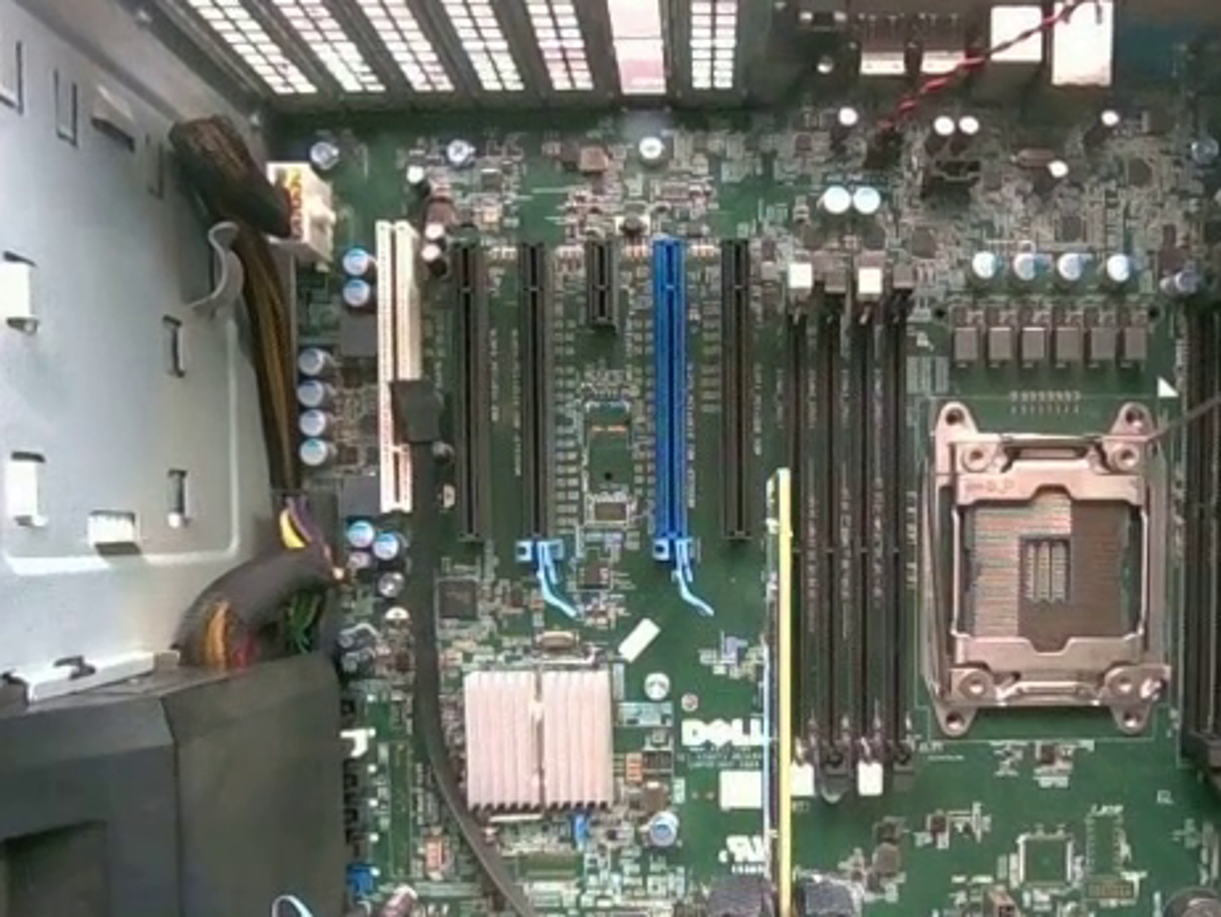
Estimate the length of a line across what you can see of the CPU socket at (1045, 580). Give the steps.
Real size ≈ 8.4 cm
Opposite edges: (1045, 434), (1045, 706)
Size in the image = 706 - 434 = 272 px
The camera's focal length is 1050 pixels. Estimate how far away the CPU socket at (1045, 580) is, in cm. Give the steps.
Depth = focal length * real size / size in the image = 1050 * 8.4 / 272 = 32.4 cm
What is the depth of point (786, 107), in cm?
32.0
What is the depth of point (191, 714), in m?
0.220
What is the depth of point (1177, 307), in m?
0.323
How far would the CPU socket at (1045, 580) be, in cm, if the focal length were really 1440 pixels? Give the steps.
Depth = focal length * real size / size in the image = 1440 * 8.4 / 272 = 44.5 cm
